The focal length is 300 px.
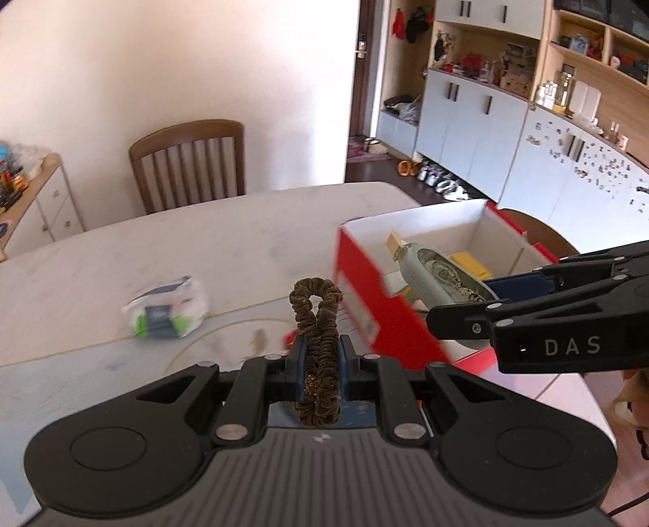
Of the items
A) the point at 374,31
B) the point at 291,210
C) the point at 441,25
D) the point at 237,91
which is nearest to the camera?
the point at 291,210

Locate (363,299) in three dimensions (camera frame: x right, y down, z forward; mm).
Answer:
(49, 36, 358)

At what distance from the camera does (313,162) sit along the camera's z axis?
4.598 feet

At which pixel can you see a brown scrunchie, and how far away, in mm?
(319, 320), 161 mm

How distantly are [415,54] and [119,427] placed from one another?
344.9cm

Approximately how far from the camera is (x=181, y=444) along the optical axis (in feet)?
0.169

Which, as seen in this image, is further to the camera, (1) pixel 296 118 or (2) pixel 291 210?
(1) pixel 296 118

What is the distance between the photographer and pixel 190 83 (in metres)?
0.918

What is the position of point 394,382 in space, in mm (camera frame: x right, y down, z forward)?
(21, 34, 84)

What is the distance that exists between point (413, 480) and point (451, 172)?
2.624m

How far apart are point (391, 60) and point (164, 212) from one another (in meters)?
2.983

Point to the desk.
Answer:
(203, 243)

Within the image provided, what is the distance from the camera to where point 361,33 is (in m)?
2.367

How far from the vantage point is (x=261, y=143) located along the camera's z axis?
122.1 cm

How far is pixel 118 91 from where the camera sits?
31.21 inches

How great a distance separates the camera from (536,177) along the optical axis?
1.560 m

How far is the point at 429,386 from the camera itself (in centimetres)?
8.7

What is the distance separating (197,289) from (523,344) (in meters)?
0.348

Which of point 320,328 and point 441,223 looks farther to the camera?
point 441,223
